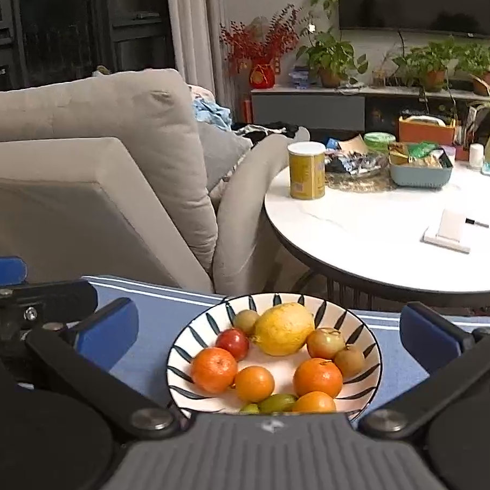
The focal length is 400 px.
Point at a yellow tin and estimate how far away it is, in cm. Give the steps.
Position in the image: (306, 170)
Edge pixels: (306, 141), (306, 200)
Apparent span = 200 − 141 = 59 px
Actual span ≈ 13.8 cm
Distance from the camera = focal length × actual span / apparent span = 400 × 13.8 / 59 = 93.6 cm
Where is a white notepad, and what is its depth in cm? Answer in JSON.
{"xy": [448, 233], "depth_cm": 70.7}
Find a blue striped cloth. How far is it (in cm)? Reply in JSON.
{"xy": [146, 361], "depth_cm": 35.6}
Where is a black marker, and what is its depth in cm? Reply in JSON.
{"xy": [487, 226], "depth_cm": 76.1}
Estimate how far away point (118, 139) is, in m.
0.49
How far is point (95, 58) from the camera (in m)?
1.75
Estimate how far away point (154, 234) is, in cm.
58.7
